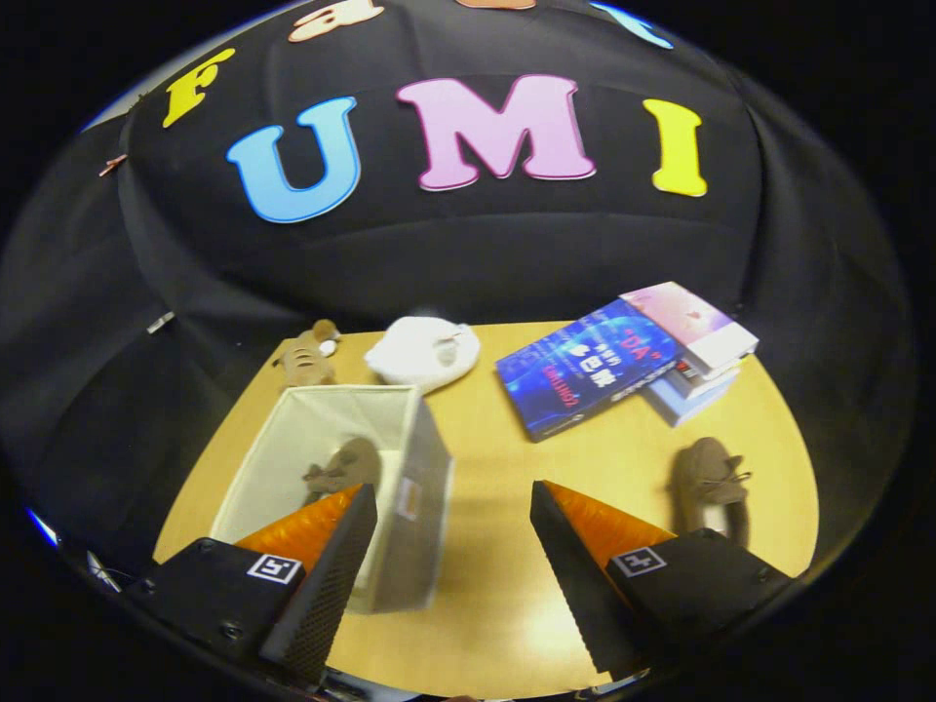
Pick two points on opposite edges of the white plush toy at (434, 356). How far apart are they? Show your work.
Actual size ≈ 16.7 cm
Opposite edges: (377, 342), (473, 366)
Size in pixels = √((473 - 377)² + (366 - 342)²) = 99 px
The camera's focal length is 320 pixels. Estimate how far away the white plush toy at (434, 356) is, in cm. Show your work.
Depth = focal length · actual size / size in pixels = 320 · 16.7 / 99 = 54.0 cm
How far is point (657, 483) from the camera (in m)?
0.341
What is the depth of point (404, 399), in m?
0.350
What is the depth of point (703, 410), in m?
0.413
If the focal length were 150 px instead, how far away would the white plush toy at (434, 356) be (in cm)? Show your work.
Depth = focal length · actual size / size in pixels = 150 · 16.7 / 99 = 25.3 cm
